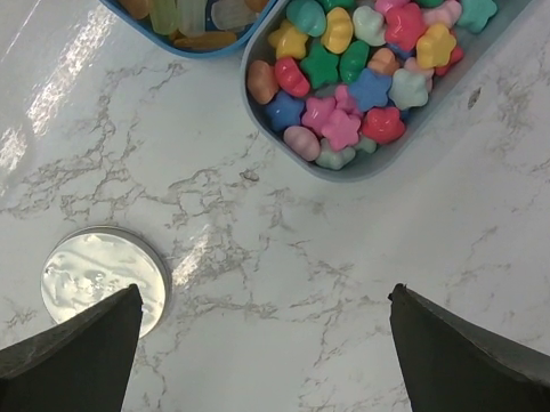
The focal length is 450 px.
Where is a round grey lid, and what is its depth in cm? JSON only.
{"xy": [97, 261], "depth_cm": 29.4}
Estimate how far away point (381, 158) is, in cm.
25.5
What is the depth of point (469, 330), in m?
0.102
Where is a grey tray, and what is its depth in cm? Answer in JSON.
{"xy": [511, 5], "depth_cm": 24.4}
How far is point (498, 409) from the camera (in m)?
0.080
